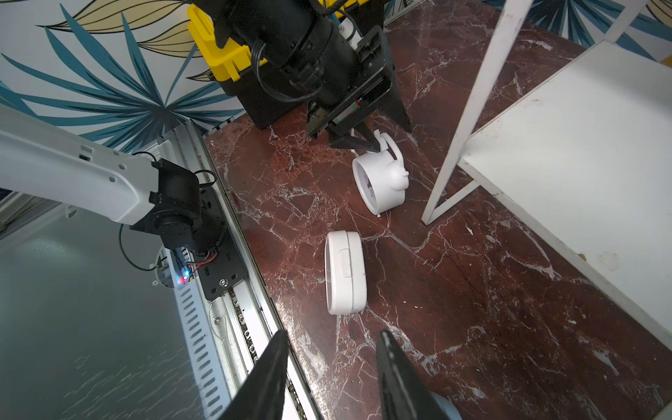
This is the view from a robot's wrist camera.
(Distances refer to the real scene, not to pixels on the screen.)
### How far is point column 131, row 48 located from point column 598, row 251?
68.0 cm

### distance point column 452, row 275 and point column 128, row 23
65.0 cm

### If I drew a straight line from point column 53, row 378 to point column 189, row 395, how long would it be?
23.7 cm

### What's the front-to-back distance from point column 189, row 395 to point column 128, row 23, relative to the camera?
8.8 cm

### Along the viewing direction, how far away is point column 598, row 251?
16.5 cm

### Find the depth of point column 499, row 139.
21.5 cm

